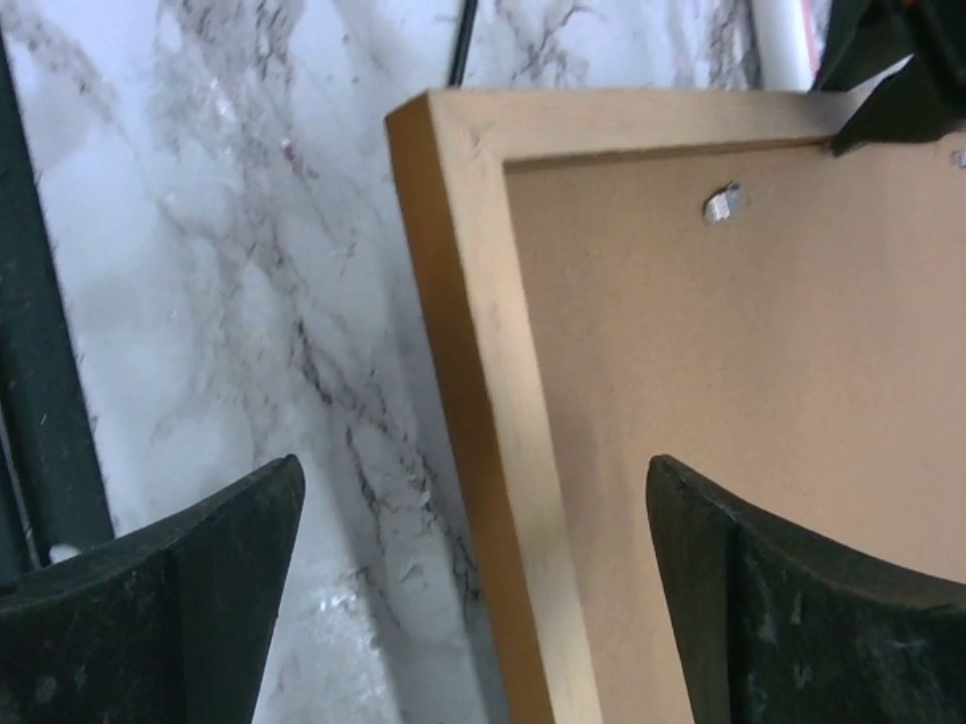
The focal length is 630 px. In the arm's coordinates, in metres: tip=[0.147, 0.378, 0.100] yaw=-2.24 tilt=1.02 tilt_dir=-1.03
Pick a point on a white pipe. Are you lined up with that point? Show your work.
White pipe: at (784, 27)
Going straight down, the gripper lands at: (471, 470)
Gap right in the image ~ 0.203 m
Gap up in the image ~ 0.204 m
Image right, in the arm's axes = (cos(yaw), sin(yaw)) = (cos(-2.24), sin(-2.24)) = (-0.620, -0.784)
Image up, in the arm's axes = (-sin(yaw), cos(yaw)) = (0.784, -0.620)
Move = gap right * image right + gap up * image up = 0.203 * (-0.620, -0.784) + 0.204 * (0.784, -0.620) = (0.034, -0.286) m
New position = tip + move = (0.147, 0.378) + (0.034, -0.286) = (0.181, 0.092) m
Length of the move = sqrt(0.034**2 + (-0.286)**2) = 0.288 m
Lined up (within 0.02 m)? 0.288 >= 0.02, so no
